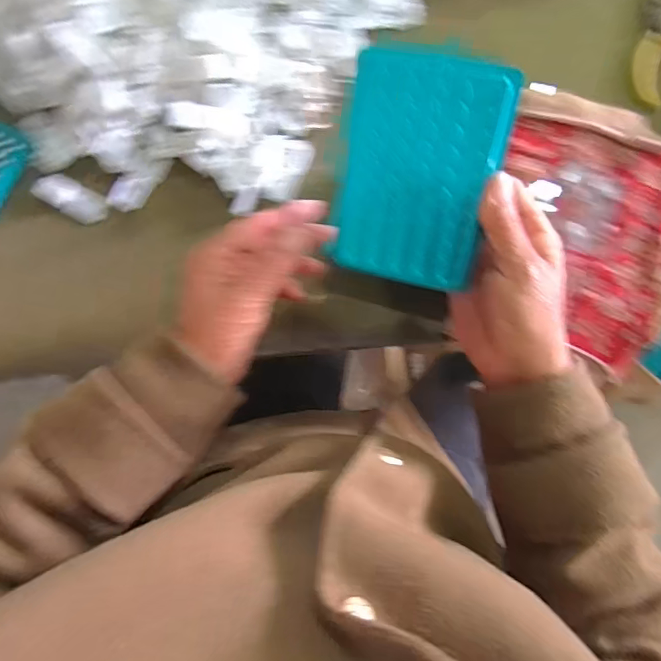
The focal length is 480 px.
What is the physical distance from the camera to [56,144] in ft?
1.429

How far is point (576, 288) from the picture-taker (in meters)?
0.393

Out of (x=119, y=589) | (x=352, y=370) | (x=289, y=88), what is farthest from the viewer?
(x=352, y=370)

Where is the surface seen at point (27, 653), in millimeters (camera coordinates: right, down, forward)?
(-102, 110, 169)

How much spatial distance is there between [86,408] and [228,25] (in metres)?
0.331

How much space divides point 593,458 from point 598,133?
0.293 meters

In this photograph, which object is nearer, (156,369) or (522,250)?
(522,250)

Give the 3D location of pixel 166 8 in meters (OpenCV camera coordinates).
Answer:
(-0.135, -0.268, 0.413)

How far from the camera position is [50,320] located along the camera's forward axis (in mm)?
454

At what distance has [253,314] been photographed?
31.2 cm

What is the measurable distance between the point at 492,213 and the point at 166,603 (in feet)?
0.824

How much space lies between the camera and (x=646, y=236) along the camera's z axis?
39.0cm

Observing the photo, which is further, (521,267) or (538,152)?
(538,152)

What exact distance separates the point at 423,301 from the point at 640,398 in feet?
2.253

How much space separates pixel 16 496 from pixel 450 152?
314 millimetres

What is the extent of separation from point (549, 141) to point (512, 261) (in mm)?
210

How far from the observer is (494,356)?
283 millimetres

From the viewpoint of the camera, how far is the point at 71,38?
0.412 metres

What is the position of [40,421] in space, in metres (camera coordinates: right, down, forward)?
(-0.175, 0.055, 0.305)

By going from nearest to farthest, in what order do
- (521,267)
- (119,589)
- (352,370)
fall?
(119,589) → (521,267) → (352,370)

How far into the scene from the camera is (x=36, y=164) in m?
0.438

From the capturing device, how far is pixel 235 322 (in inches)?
12.18

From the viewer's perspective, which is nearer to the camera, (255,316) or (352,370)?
(255,316)
